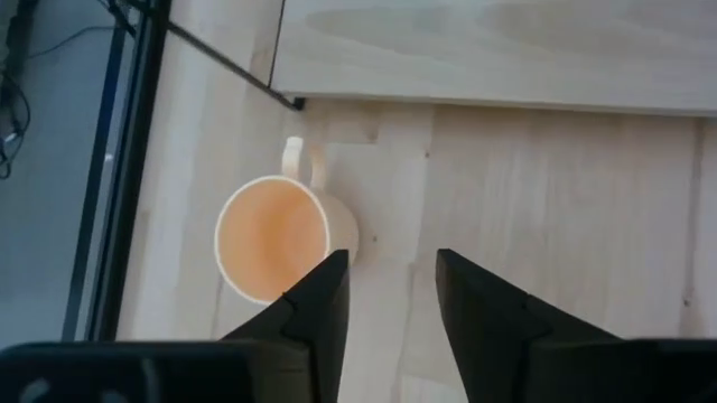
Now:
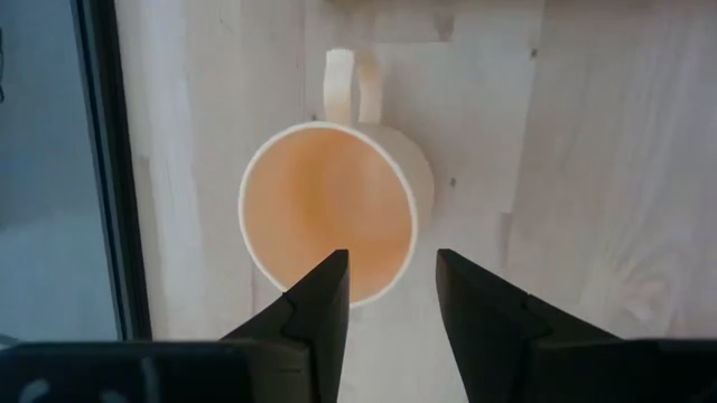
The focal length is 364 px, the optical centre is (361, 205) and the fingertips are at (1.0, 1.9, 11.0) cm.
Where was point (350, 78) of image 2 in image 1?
[298, 153]
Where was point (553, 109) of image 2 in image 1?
[441, 191]
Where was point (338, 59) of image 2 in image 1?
[294, 142]
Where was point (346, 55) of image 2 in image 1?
[298, 140]
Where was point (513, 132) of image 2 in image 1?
[415, 205]
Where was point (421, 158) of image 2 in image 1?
[351, 219]
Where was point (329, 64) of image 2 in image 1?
[288, 144]
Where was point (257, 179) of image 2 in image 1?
[231, 219]
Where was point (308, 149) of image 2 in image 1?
[269, 199]
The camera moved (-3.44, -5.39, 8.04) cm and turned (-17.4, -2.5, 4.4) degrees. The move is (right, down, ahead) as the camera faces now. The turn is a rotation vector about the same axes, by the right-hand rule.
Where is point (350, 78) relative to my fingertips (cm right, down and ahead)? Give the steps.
Same point in image 1: (298, 153)
Lens distortion: small
With the camera's turn undone = (298, 153) rotated by (17.4, 2.5, -4.4) degrees = (301, 37)
Shift in x = 301 - 350 = -49 px
Pixels from centre = 301 - 361 = -60 px
Depth = (focal length · move right - pixels from centre · move ahead) / shift = (364 · (-3.44) - (-60) · 8.04) / (-49) = (-1252.16 - (-482.4)) / (-49) = -769.76 / (-49) = 15.7 cm
Right of the camera = (x - centre x) · depth / focal length = (350 - 361) · 15.7 / 364 = -0.5 cm
Down from the camera = (y - centre y) · depth / focal length = (78 - 205) · 15.7 / 364 = -5.5 cm
Offset = (right, down, depth) - fingertips = (-0.5, -5.5, 15.7) - (1.0, 1.9, 11.0) = (-1.5, -7.4, 4.7) cm
Would closing now pinch that exact spot? no
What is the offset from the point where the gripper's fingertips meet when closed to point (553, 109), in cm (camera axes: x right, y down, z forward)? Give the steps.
Same point in image 1: (441, 191)
Lens distortion: small
With the camera's turn undone = (441, 191) rotated by (17.4, 2.5, -4.4) degrees = (458, 67)
Shift in x = 458 - 553 = -95 px
Pixels from centre = 458 - 361 = 97 px
Depth = (focal length · move right - pixels from centre · move ahead) / shift = (364 · (-3.44) - 97 · 8.04) / (-95) = (-1252.16 - 779.88) / (-95) = -2032.04 / (-95) = 21.4 cm
Right of the camera = (x - centre x) · depth / focal length = (553 - 361) · 21.4 / 364 = 11.3 cm
Down from the camera = (y - centre y) · depth / focal length = (109 - 205) · 21.4 / 364 = -5.6 cm
Offset = (right, down, depth) - fingertips = (11.3, -5.6, 21.4) - (1.0, 1.9, 11.0) = (10.3, -7.5, 10.4) cm
Would closing now pinch that exact spot? no
